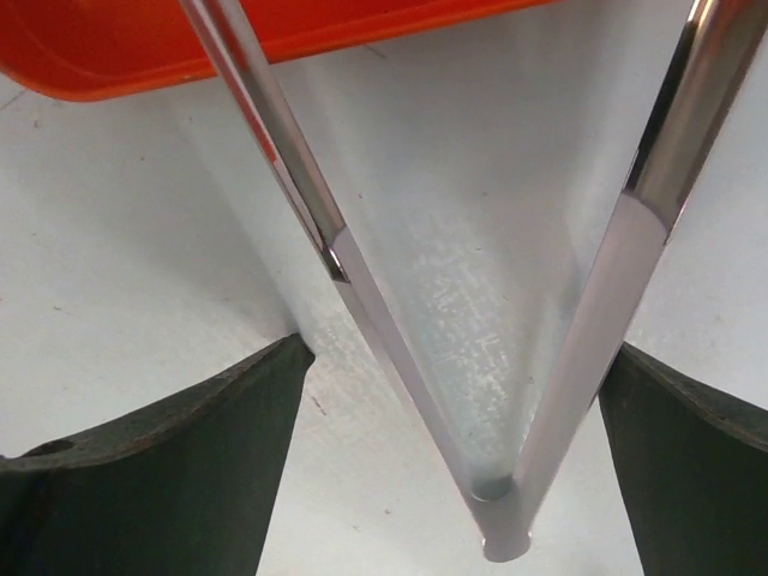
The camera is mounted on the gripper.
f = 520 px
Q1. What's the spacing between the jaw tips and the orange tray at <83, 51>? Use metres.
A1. 0.106 m

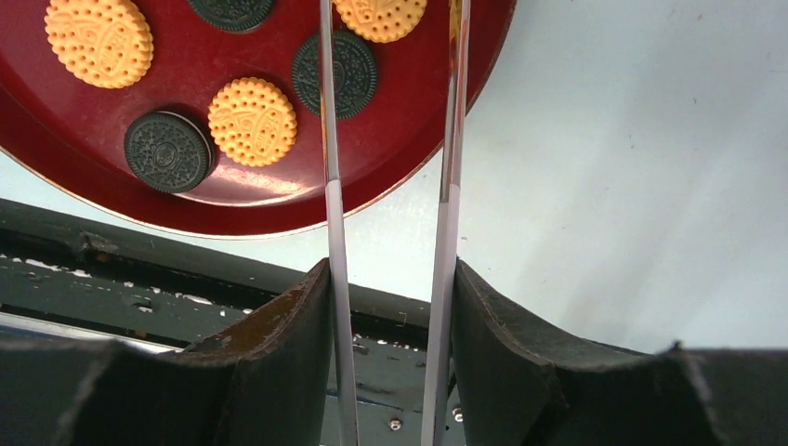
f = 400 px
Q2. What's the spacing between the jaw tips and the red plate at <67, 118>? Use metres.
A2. 0.212 m

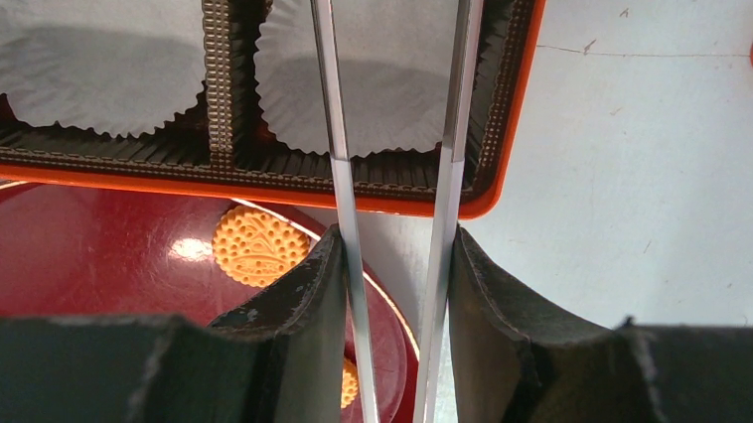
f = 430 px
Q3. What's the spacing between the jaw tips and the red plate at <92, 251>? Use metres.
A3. 0.182 m

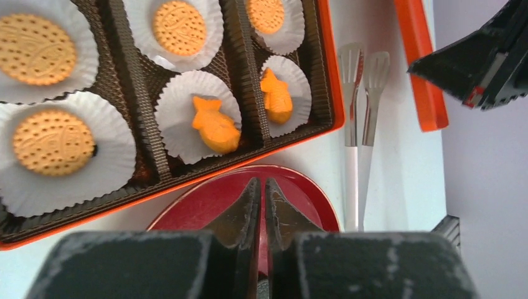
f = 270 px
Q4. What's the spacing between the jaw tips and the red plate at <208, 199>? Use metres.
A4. 0.145 m

